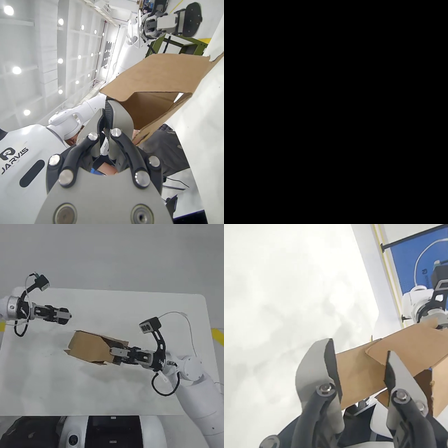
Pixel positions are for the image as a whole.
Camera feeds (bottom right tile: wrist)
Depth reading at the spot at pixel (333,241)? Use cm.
54.9 centimetres

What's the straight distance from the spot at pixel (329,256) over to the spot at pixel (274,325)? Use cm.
30.0 centimetres

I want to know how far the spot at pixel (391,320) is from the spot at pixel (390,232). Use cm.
142.2 centimetres

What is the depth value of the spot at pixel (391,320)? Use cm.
291.2 centimetres

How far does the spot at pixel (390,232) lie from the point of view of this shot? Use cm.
269.8 centimetres

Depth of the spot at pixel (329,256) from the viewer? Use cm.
52.3 centimetres

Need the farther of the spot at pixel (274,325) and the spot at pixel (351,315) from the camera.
The spot at pixel (351,315)

